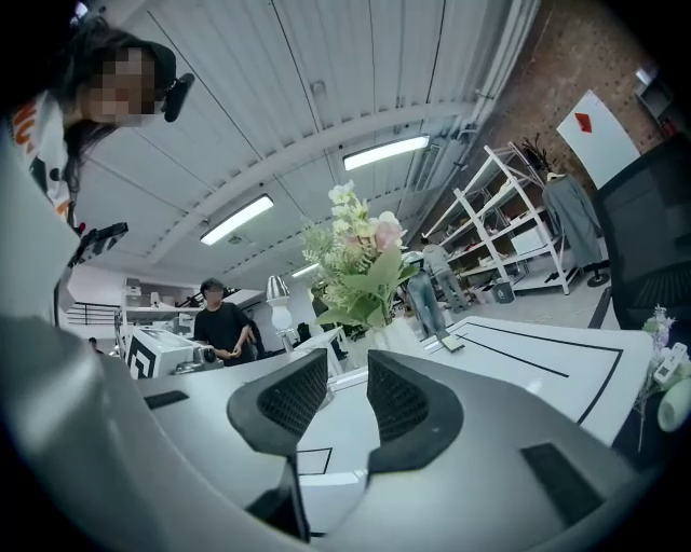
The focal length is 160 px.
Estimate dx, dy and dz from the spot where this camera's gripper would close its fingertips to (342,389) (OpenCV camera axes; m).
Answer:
(-0.008, 0.326, 0.346)

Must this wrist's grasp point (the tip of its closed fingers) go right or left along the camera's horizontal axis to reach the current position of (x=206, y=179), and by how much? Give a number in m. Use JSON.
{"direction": "left", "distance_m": 1.585}

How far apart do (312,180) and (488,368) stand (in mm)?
2621

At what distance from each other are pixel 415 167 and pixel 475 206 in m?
1.356

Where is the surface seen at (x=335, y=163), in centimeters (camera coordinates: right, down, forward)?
(-17.5, -150.5, 206.4)

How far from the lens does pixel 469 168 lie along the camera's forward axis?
7.476 feet

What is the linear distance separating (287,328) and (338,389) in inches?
11.18

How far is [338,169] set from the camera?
2210mm

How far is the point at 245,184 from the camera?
1579 millimetres

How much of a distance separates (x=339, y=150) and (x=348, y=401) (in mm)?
2448

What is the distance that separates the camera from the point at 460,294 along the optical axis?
261.9 cm

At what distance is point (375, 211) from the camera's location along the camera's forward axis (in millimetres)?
3786

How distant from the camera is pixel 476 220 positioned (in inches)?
82.22

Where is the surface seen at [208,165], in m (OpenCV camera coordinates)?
(-1.467, -1.111, 1.244)

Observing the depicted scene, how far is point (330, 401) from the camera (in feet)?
1.320

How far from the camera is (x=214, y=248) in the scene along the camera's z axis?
2505 millimetres

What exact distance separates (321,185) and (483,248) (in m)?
3.172

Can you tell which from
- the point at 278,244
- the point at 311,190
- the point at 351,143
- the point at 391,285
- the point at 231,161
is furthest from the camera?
the point at 278,244

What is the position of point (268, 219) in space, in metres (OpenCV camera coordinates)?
(-1.352, -0.869, 2.573)

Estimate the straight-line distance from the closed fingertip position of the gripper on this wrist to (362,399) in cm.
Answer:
38.3

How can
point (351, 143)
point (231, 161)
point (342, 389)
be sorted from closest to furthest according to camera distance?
point (342, 389)
point (231, 161)
point (351, 143)

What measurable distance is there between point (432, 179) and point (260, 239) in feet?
11.806

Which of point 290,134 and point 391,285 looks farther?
point 290,134

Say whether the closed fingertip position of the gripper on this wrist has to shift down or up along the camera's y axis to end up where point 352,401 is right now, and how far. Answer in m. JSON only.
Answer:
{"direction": "down", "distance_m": 0.296}

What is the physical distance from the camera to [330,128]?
59.15 inches

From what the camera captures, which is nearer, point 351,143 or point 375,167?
point 351,143

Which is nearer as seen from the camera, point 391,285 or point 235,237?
point 391,285
